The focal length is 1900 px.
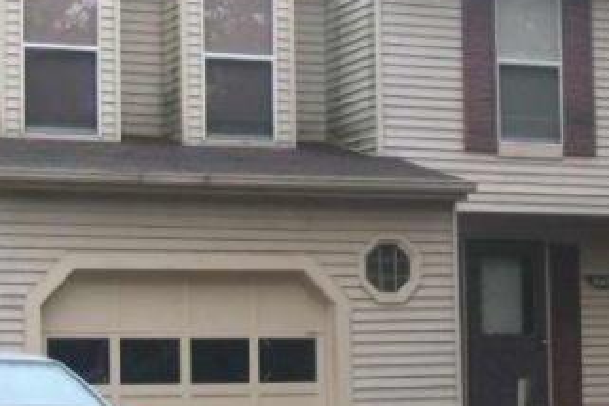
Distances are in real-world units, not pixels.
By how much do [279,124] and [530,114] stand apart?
287cm

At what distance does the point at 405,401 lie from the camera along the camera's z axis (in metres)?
19.1

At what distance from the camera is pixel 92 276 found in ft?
59.5

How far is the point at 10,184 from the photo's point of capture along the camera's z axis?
17.3 m

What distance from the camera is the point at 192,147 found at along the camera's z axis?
780 inches

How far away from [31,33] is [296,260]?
361cm

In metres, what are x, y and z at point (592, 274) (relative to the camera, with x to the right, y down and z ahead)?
(3.33, 0.82, 21.84)

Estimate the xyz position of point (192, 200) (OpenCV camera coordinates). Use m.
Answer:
(-1.06, -0.03, 18.25)

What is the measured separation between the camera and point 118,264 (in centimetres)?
1799

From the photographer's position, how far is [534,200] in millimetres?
20610

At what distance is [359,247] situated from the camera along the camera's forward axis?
19.0 m

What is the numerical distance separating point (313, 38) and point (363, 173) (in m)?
3.09

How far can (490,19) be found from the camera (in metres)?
20.7

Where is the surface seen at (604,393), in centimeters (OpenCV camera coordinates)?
(343, 219, 2162)

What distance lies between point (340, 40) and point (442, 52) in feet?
4.26

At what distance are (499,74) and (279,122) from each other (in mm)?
2536

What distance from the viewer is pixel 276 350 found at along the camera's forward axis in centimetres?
1887

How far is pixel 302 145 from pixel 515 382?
3.54 m
